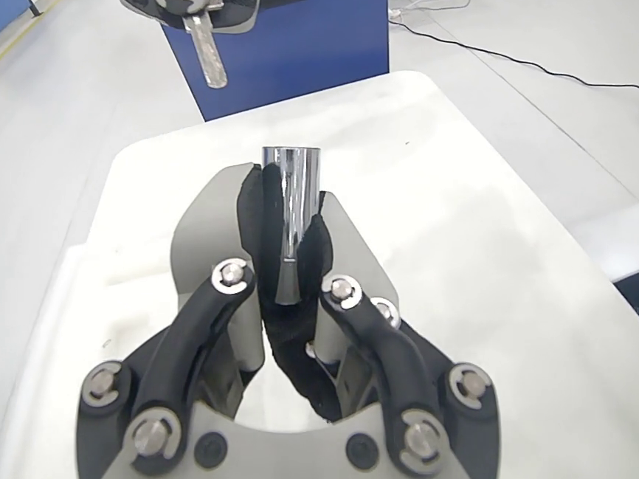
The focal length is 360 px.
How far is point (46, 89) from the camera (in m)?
2.565
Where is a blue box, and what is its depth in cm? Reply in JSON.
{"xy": [327, 40], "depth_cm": 64.2}
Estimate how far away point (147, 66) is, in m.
2.445
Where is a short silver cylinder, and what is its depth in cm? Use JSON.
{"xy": [297, 164], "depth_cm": 11.7}
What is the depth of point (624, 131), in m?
1.223
